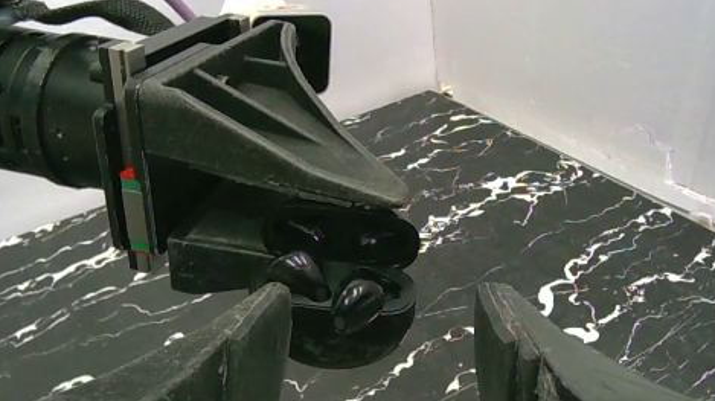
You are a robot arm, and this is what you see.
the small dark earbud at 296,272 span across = 1 centimeter.
